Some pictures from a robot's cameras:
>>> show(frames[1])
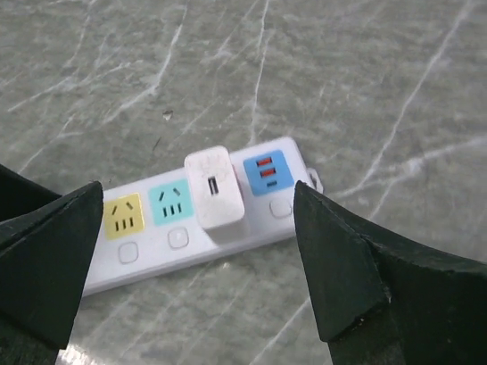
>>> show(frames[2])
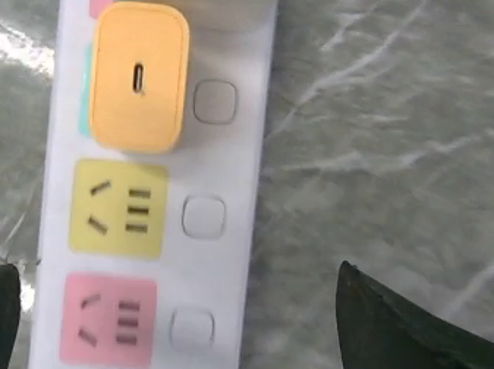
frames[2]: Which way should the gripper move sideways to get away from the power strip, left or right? right
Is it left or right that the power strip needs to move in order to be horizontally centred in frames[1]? right
